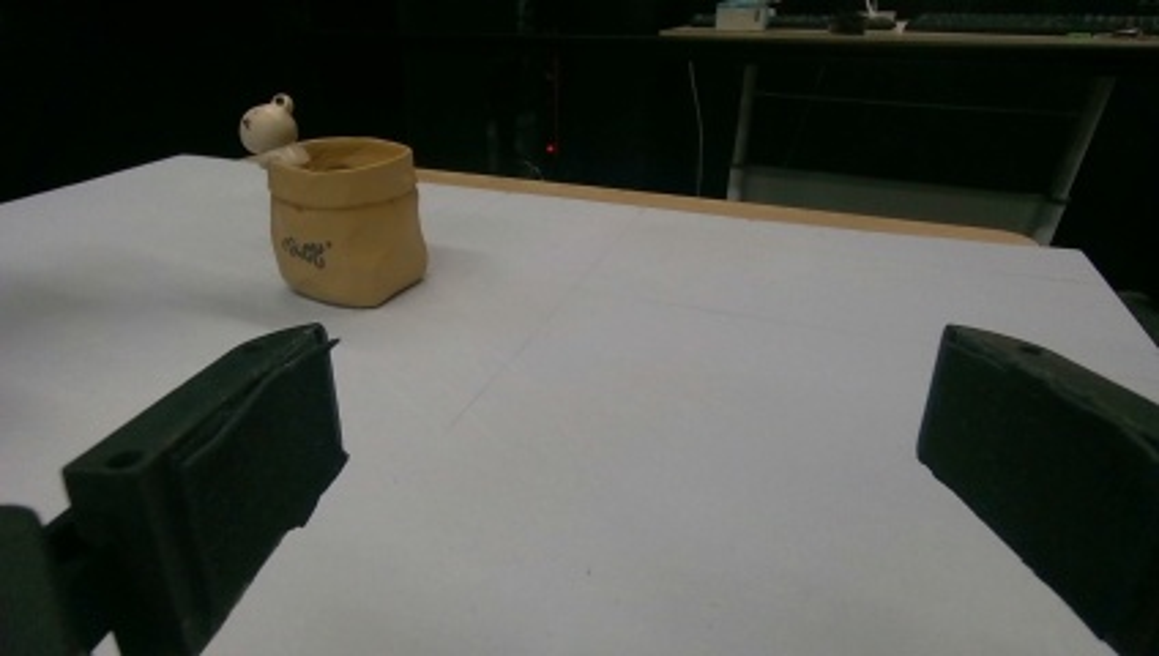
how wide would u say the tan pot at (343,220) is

Looks like 0.078 m.

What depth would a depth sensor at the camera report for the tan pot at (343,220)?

The tan pot at (343,220) sits about 0.299 m away.

